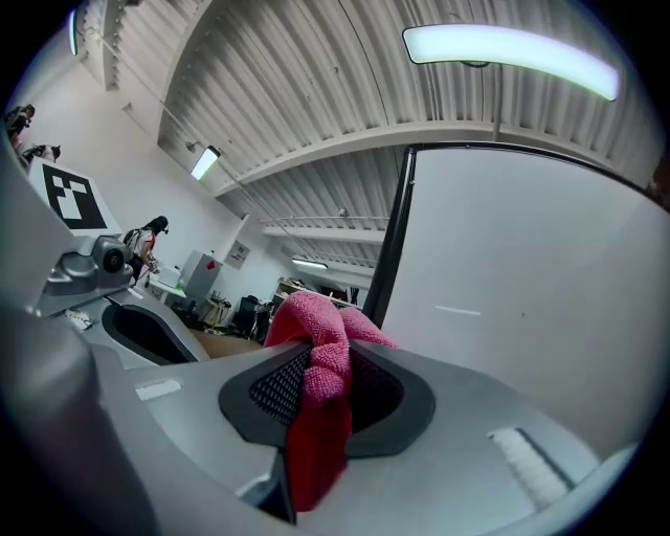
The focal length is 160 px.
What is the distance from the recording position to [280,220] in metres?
3.460

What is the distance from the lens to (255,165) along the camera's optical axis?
2083 mm

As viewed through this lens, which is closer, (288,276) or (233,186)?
(233,186)

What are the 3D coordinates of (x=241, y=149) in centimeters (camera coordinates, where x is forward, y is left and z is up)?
(181.7, 131.6, 167.4)

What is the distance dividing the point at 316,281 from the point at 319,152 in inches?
140.74

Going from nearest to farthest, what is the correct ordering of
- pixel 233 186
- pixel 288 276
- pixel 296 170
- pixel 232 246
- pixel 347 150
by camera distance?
pixel 347 150
pixel 296 170
pixel 233 186
pixel 232 246
pixel 288 276

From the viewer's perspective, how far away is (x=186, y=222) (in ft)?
8.492

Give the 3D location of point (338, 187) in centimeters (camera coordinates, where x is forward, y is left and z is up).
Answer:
(202.2, -8.3, 103.8)

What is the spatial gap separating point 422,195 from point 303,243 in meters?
3.888

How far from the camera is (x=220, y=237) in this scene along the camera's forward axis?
10.616ft

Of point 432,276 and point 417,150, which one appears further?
point 417,150

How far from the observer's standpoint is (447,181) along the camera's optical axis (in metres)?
0.168

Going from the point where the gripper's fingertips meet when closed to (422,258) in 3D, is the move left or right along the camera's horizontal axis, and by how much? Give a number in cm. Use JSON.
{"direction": "right", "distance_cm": 9.4}

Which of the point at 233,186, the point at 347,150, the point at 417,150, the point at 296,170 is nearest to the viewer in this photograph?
the point at 417,150

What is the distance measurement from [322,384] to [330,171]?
83.29 inches

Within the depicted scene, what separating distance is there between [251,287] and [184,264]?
1.697 meters

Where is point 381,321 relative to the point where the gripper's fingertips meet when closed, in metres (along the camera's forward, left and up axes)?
(0.024, -0.050, 0.004)

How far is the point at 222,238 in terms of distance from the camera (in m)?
3.282

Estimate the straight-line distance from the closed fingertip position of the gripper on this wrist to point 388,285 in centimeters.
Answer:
7.7

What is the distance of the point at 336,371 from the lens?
0.079 meters

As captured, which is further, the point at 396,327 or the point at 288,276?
the point at 288,276

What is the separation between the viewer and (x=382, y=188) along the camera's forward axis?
176.8 cm

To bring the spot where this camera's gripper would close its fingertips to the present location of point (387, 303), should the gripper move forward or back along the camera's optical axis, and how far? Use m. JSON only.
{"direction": "forward", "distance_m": 0.030}

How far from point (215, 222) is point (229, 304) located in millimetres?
1896

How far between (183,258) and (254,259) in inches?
66.51

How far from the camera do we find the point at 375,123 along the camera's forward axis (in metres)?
1.095

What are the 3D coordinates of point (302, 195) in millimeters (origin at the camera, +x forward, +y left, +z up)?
(2422, 490, 1123)
